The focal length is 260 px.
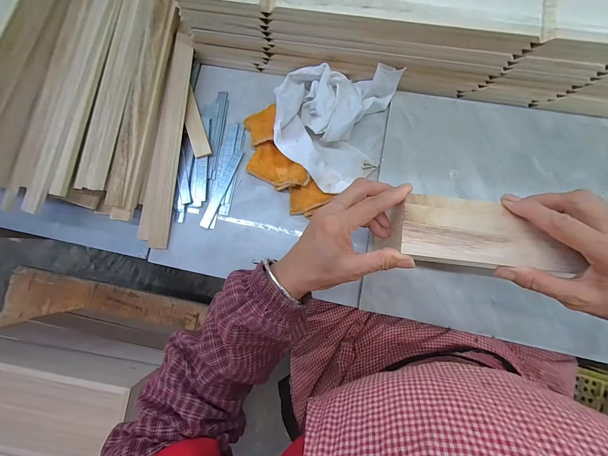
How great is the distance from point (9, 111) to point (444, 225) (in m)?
0.48

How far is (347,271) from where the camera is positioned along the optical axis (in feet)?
0.76

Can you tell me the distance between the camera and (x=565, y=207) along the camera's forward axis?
0.704 ft

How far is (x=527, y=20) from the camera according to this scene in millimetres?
257

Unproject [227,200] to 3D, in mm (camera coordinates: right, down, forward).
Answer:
(-104, -38, 350)

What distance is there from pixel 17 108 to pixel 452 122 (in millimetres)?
532

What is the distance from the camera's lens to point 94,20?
305mm

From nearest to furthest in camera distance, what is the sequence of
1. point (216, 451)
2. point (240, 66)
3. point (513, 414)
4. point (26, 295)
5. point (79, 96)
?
point (513, 414) → point (216, 451) → point (79, 96) → point (240, 66) → point (26, 295)

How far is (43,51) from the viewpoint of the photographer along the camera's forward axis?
0.985 feet

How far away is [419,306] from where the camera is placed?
32.3cm

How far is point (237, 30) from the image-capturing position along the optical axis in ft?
0.99

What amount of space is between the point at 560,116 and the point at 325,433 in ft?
1.55

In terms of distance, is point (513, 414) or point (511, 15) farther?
point (511, 15)

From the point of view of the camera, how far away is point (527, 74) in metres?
0.30

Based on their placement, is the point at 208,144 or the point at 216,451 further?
the point at 208,144

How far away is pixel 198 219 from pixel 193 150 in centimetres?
9.4

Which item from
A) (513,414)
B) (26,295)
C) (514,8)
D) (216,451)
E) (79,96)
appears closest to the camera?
(513,414)

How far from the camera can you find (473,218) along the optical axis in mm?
235

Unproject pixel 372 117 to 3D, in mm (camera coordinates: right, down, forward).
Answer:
(96, -156, 361)

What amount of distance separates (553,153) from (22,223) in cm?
70.7

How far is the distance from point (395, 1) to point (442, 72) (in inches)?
4.32

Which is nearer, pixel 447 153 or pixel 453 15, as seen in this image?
pixel 453 15

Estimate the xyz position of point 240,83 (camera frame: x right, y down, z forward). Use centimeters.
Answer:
(-9.0, -20.7, 36.7)
